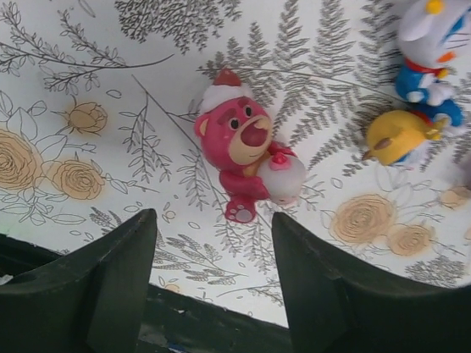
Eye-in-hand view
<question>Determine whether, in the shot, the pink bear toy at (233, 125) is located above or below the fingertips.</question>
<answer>above</answer>
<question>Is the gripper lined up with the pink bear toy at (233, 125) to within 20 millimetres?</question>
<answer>no</answer>
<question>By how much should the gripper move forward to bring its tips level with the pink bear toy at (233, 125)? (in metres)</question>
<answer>0.029 metres</answer>
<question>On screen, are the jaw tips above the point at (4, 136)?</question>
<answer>no</answer>
